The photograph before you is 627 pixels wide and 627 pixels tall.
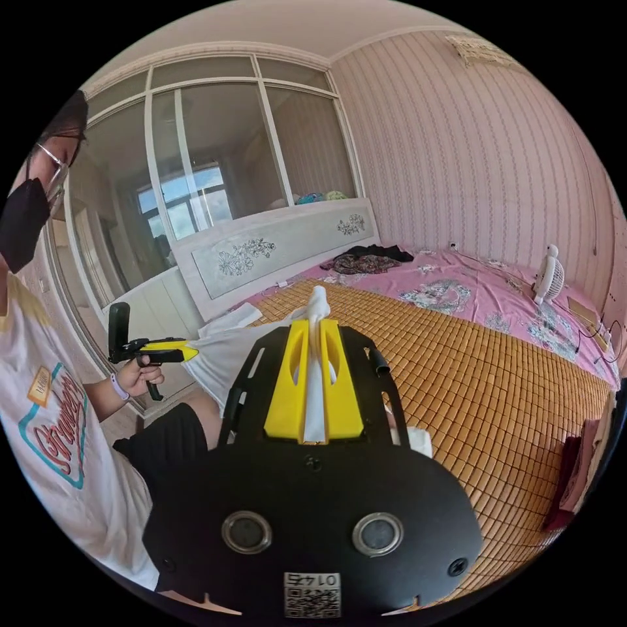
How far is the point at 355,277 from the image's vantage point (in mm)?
1248

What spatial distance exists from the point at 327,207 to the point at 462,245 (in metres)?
1.362

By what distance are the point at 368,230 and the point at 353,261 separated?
75.1cm

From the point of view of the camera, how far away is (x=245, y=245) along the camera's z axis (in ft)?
3.930

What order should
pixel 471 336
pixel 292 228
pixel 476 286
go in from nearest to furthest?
pixel 471 336 → pixel 476 286 → pixel 292 228

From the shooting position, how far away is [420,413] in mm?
387

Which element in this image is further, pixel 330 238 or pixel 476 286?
pixel 330 238

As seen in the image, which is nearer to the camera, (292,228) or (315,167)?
(292,228)

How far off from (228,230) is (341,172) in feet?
5.079

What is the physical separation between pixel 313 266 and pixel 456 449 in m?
1.529

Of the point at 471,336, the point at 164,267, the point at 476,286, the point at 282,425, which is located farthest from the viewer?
the point at 164,267

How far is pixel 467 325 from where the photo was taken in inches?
23.44

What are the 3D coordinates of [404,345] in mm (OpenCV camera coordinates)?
(323, 99, 605)

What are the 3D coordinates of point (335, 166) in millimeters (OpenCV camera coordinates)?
(245, -1773, 1706)

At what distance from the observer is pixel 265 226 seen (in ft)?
4.092

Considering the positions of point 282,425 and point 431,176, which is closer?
point 282,425

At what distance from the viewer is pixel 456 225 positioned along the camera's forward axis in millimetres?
1292

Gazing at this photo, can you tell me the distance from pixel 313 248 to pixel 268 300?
25.79 inches

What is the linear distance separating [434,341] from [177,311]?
5.010 feet

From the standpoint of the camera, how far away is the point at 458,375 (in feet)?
1.439

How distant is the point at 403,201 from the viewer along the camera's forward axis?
1569mm

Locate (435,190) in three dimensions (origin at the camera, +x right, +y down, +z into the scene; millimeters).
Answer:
(1161, -1226, 1266)

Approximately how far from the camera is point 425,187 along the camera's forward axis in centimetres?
132.0
